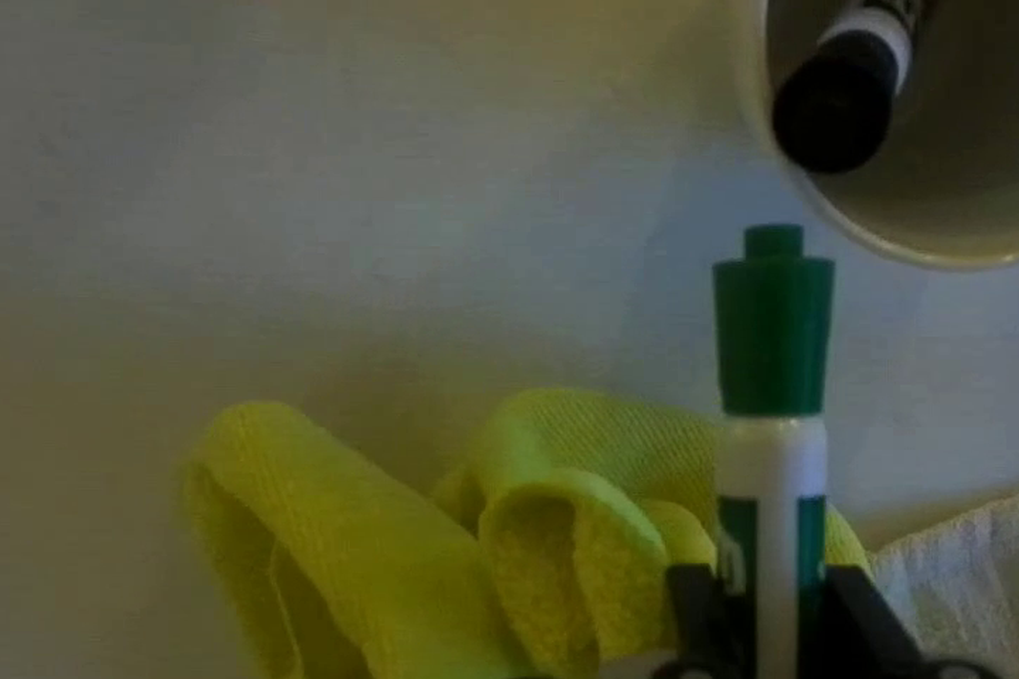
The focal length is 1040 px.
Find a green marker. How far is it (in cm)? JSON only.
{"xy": [774, 337], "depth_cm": 15.0}
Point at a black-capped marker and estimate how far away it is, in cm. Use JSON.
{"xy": [838, 109], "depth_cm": 16.0}
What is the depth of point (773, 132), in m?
0.167
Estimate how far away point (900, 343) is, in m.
0.294
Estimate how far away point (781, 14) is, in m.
0.261
